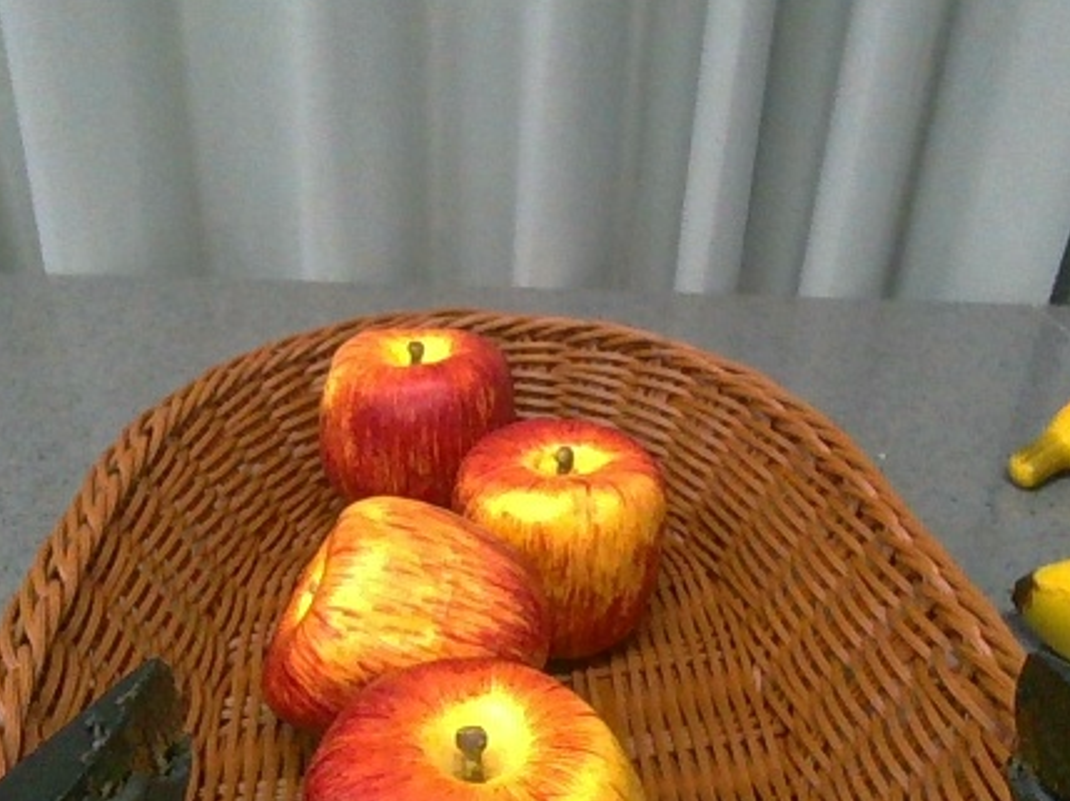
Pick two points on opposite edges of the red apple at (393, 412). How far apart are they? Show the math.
Physical span ≈ 6.4 cm
Opposite edges: (320, 406), (506, 422)
Span in the image = sqrt((506 - 320)^2 + (422 - 406)^2) = 187 px
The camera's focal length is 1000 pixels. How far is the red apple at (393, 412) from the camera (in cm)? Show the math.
Depth = focal length * physical span / span in the image = 1000 * 6.4 / 187 = 34.2 cm
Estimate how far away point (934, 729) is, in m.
0.238
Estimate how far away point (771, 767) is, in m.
0.274
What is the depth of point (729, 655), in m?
0.314
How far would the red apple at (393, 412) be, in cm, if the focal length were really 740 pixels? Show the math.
Depth = focal length * physical span / span in the image = 740 * 6.4 / 187 = 25.3 cm
